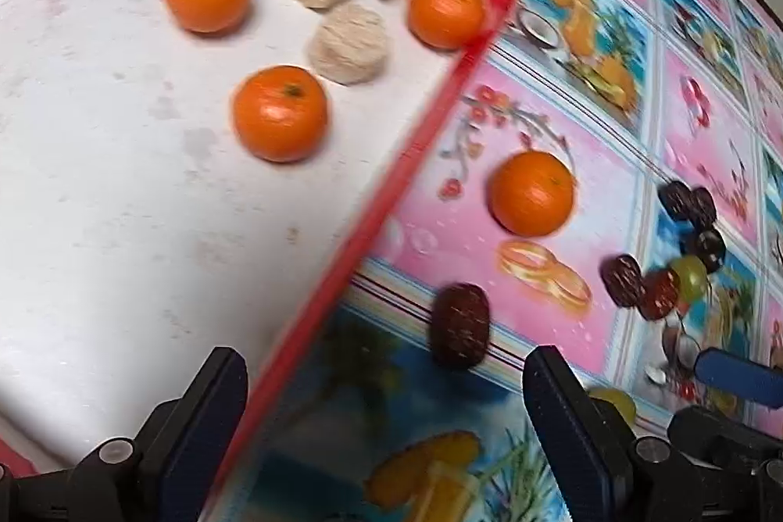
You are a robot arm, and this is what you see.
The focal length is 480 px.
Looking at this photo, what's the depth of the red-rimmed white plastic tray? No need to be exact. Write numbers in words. Thirteen centimetres.
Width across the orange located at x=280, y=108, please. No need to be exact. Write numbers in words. Three centimetres.
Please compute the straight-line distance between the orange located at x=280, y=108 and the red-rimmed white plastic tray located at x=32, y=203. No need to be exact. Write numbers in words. Nine centimetres.
